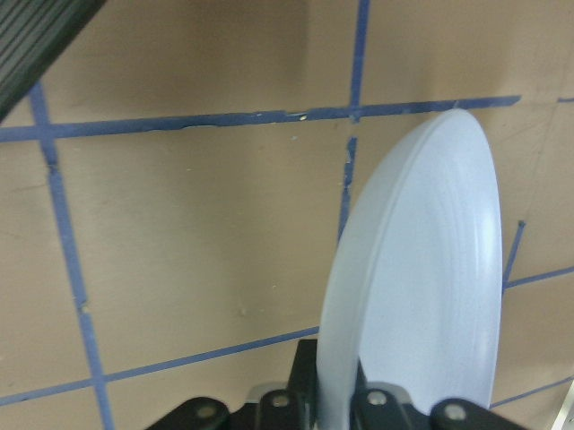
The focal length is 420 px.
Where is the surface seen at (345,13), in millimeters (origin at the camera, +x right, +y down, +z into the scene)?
(42, -153, 313)

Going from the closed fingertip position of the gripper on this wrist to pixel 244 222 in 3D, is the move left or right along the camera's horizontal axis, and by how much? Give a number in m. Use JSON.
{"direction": "left", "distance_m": 0.051}

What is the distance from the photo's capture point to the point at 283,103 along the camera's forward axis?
0.325m

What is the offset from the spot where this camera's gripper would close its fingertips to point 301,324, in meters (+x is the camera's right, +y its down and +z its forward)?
(0.000, 0.054, 0.268)

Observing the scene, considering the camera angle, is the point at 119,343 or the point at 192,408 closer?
the point at 192,408

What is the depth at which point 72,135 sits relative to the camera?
284 millimetres

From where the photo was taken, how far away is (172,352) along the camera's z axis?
1.272 feet

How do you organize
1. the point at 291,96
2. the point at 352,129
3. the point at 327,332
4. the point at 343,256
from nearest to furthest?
the point at 327,332, the point at 343,256, the point at 291,96, the point at 352,129

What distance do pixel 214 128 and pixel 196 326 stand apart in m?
0.185

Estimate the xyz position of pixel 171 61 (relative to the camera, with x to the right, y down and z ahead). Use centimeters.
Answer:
(-8.1, -10.7, 28.6)

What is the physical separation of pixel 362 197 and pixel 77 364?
0.297 meters

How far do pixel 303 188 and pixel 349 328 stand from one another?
0.244 metres

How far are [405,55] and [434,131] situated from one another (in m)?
0.122

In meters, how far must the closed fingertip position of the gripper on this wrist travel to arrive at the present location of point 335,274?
0.040

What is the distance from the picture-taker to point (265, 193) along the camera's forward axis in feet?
1.157

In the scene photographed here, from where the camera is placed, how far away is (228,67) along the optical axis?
0.985 ft

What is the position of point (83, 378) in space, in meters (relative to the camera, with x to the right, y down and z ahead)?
(-0.182, 0.143, 0.367)

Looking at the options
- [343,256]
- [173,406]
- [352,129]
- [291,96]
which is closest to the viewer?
[343,256]

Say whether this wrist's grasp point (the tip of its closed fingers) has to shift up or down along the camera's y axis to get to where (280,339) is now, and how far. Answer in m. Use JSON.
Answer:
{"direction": "down", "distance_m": 0.069}

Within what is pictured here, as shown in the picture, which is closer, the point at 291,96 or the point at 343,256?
the point at 343,256

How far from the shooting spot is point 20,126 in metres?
0.272

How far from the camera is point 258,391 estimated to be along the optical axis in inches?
4.68

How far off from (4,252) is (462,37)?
400mm

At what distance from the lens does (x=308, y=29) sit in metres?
0.308

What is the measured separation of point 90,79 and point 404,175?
0.213 m

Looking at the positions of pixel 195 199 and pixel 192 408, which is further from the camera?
pixel 195 199

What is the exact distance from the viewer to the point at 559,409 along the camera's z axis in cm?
71.8
